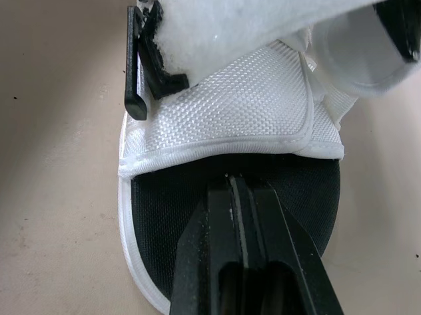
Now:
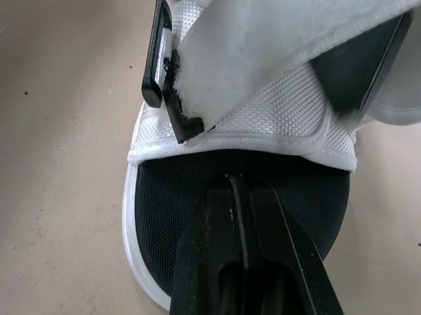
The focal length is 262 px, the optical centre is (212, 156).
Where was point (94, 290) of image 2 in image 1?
[78, 304]
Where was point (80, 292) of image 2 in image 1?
[64, 306]
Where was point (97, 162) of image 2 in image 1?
[86, 170]
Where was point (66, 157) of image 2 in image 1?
[55, 164]
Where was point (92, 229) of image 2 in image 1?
[79, 239]
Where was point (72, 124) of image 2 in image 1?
[61, 130]
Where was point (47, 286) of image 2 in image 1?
[29, 300]
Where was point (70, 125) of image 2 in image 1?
[59, 131]
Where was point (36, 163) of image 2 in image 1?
[23, 170]
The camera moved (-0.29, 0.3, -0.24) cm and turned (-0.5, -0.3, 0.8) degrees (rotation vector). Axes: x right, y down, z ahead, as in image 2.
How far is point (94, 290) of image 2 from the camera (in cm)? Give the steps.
Match in image 1: (78, 304)
Lens distortion: small
Without the rotation = (78, 304) rotated by (0.5, 0.3, -0.8) degrees = (82, 302)
Parallax in x = 82 - 94 = -12 px
Pixels from centre = 82 - 212 = -130 px
Depth = (focal length * move right - pixels from centre * move ahead) / parallax = (262 * (-0.29) - (-130) * (-0.24)) / (-12) = (-75.98 - 31.2) / (-12) = -107.18 / (-12) = 8.9 cm
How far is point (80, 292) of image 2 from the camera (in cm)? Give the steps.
Match in image 1: (64, 306)
Lens distortion: small
Without the rotation = (64, 306) rotated by (0.5, 0.3, -0.8) degrees = (69, 305)
Parallax in y = 305 - 292 = 13 px
Pixels from centre = 305 - 156 = 149 px
Depth = (focal length * move down - pixels from centre * move ahead) / parallax = (262 * 0.3 - 149 * (-0.24)) / 13 = (78.6 - (-35.76)) / 13 = 114.36 / 13 = 8.8 cm
